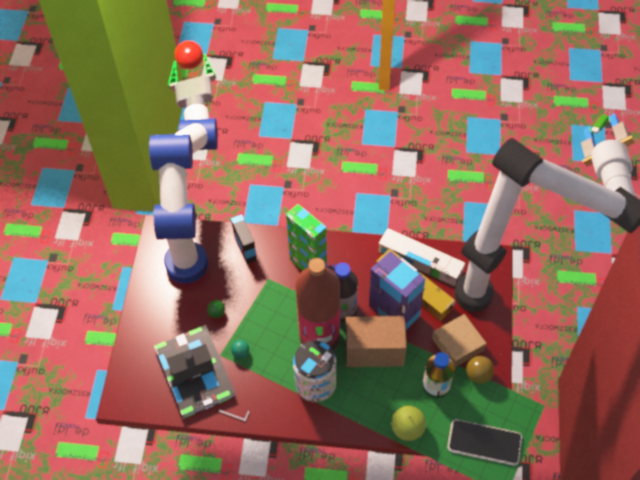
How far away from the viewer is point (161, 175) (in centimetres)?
203.6

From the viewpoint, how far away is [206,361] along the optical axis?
202.0 centimetres

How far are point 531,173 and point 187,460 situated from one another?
1.43 metres

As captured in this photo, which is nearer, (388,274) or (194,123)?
(388,274)

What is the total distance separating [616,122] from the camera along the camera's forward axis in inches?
79.33

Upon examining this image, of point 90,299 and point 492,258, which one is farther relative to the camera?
point 90,299

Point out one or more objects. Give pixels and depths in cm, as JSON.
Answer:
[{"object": "bottle", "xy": [318, 304], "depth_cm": 189.8}, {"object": "jar", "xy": [315, 371], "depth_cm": 193.7}]

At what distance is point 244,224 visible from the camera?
2.18 metres

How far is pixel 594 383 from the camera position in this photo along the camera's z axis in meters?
2.36

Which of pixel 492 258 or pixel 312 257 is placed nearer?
pixel 492 258

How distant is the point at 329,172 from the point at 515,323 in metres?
0.80

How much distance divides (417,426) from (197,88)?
3.152 ft

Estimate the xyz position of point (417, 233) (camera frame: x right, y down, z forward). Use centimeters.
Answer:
(31.1, -2.1, 311.5)

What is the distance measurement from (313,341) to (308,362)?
0.05 m

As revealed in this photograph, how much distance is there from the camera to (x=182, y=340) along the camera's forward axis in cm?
209.8

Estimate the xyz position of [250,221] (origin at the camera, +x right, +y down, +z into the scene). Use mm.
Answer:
(-224, -60, 3151)

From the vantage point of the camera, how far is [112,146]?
288.6cm

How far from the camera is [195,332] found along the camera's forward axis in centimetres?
210.8
